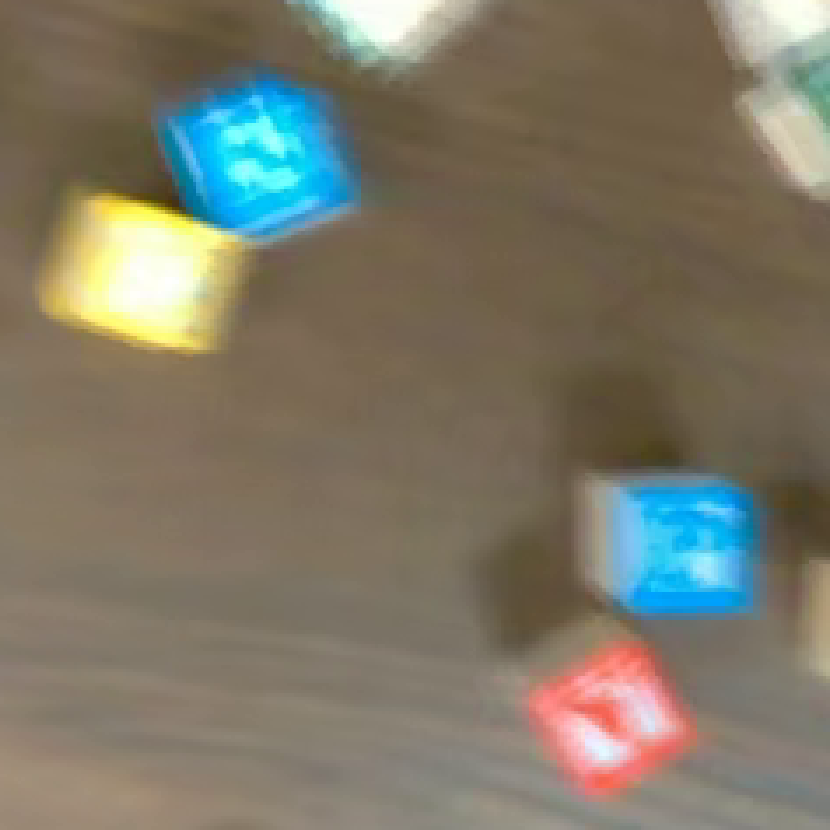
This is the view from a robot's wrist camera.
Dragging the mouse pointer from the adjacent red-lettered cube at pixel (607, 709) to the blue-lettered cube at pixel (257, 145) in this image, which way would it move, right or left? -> Left.
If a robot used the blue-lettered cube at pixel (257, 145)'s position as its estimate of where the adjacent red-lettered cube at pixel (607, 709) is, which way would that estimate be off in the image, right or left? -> Left.
